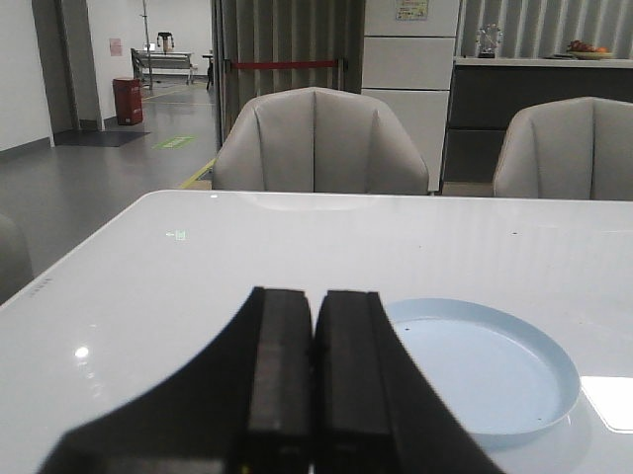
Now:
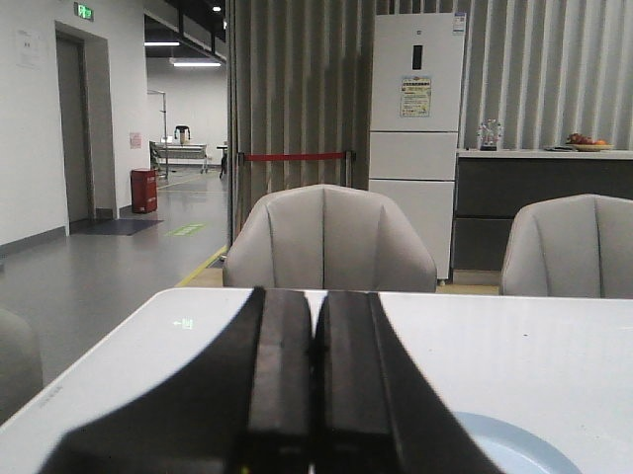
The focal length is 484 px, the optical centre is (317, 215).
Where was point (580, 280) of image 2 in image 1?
[571, 184]
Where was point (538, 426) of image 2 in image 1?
[522, 312]
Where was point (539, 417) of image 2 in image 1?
[524, 304]
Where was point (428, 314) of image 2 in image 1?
[419, 214]
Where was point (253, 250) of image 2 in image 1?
[242, 154]
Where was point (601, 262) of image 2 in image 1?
[594, 166]
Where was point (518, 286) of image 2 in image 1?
[509, 189]
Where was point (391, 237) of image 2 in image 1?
[383, 142]
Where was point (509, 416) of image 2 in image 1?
[495, 303]
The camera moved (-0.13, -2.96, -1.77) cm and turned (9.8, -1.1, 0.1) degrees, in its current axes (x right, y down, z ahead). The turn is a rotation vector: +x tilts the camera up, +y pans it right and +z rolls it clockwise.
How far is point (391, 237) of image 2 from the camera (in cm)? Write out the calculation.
In image 1: (383, 142)
Lens distortion: small
Corrected for the turn = (383, 142) rotated by (-9.8, 1.1, -0.1) degrees = (392, 225)
Shift in y = 225 − 237 = -12 px
Pixels from centre = 225 − 215 = 10 px
Depth = (focal length × move down − pixels from centre × move ahead) ÷ shift = (484 × (-2.96) − 10 × (-1.77)) ÷ (-12) = (-1432.64 − (-17.7)) ÷ (-12) = -1414.94 ÷ (-12) = 117.9 cm
